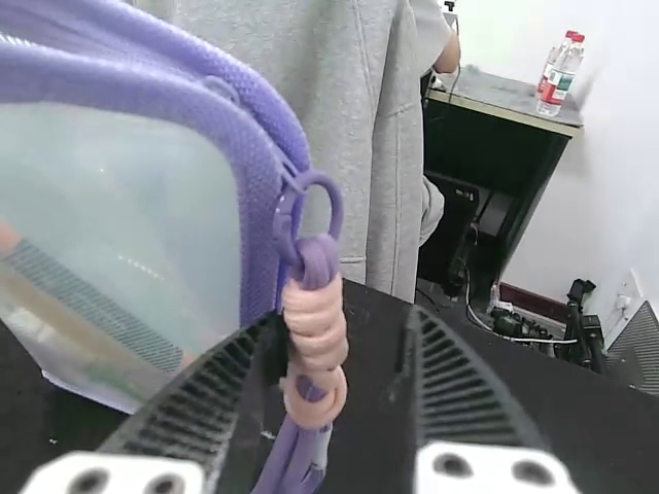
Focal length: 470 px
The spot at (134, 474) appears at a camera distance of 72 mm.
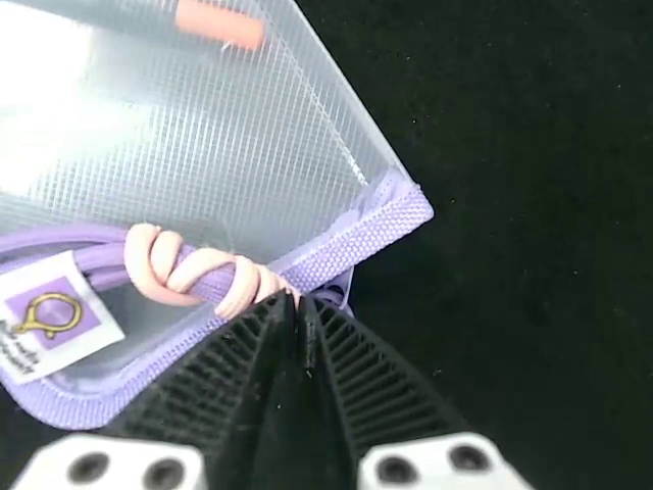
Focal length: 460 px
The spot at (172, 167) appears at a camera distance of 158 mm.
